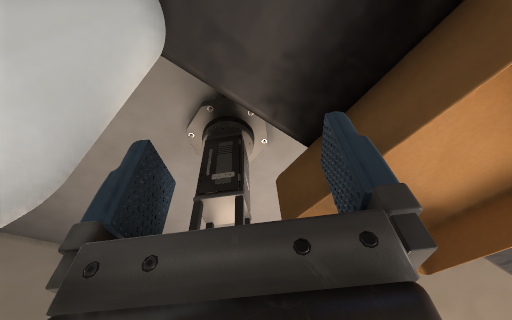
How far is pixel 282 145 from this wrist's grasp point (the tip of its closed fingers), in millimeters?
1059

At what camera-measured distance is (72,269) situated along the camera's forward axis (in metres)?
0.065

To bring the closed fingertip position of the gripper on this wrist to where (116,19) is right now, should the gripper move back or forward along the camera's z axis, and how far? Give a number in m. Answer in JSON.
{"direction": "back", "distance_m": 0.049}

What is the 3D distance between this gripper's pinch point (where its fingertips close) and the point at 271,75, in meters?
0.067

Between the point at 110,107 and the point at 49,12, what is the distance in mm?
30

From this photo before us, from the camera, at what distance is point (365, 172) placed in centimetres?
8.3

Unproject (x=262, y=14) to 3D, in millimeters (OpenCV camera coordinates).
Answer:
(4, -89, 135)

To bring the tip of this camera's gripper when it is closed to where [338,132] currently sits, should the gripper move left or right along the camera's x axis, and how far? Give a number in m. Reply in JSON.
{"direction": "right", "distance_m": 0.047}

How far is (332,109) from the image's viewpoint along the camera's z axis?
184mm

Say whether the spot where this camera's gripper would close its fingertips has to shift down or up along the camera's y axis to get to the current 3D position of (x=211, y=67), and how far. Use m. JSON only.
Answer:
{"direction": "up", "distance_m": 0.060}

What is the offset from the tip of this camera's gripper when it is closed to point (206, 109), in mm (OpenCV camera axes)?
(-205, -213, 824)

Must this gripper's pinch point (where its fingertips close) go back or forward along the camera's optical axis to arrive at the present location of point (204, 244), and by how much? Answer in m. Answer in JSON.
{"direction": "back", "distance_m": 0.066}

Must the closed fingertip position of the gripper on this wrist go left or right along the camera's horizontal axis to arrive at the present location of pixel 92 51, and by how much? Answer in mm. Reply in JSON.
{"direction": "left", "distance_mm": 41}

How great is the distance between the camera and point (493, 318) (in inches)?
61.18

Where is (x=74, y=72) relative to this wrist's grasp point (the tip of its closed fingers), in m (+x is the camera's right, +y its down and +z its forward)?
(-0.041, -0.019, -0.071)

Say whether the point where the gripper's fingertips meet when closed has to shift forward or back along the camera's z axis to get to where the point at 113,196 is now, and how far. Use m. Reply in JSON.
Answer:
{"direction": "back", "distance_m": 0.038}

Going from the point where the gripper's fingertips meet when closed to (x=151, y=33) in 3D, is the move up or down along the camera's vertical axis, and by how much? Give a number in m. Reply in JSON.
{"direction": "up", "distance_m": 0.059}

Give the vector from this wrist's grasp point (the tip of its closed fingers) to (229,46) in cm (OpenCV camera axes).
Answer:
(-0.9, -7.0, 1.5)

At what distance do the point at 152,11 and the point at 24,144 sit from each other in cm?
9.8
